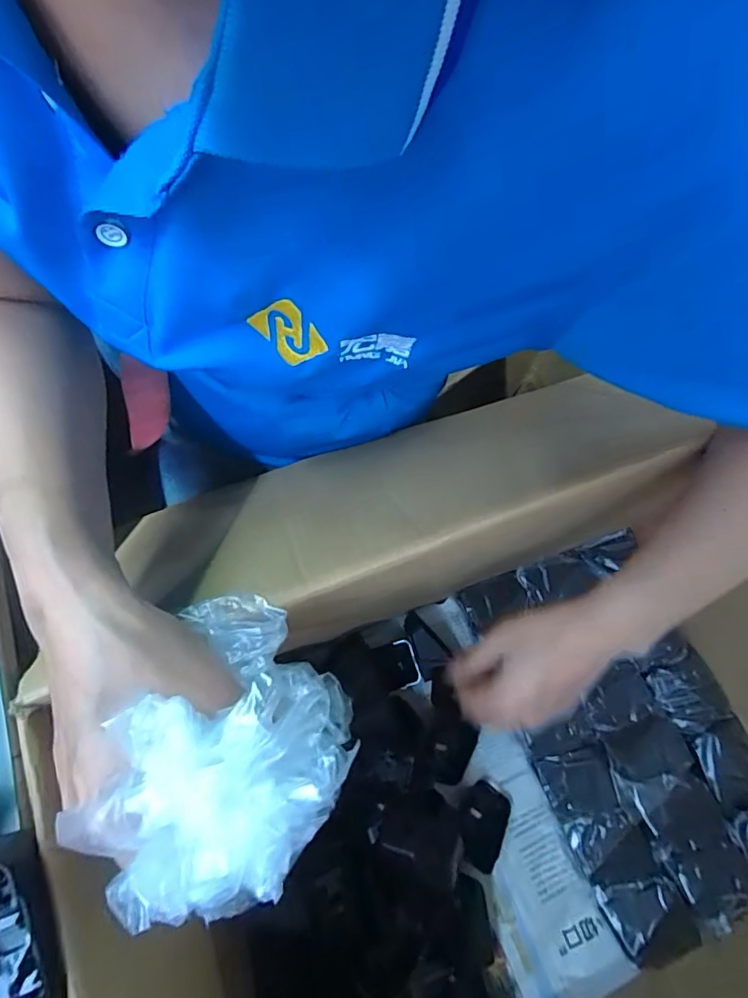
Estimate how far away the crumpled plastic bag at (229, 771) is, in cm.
20.0
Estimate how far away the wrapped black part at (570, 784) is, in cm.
48.4
